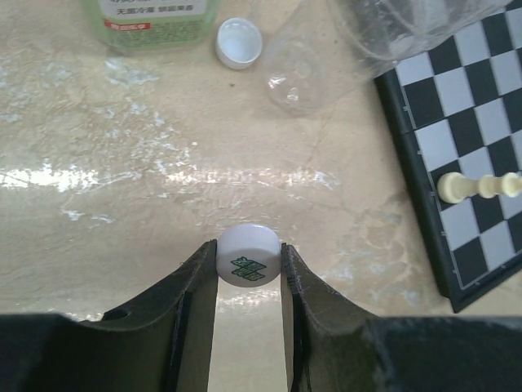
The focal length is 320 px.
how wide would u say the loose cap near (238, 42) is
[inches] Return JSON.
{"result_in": 1.3}
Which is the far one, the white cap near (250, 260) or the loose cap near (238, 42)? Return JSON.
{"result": "loose cap"}
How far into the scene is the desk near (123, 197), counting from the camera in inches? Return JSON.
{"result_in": 8.0}
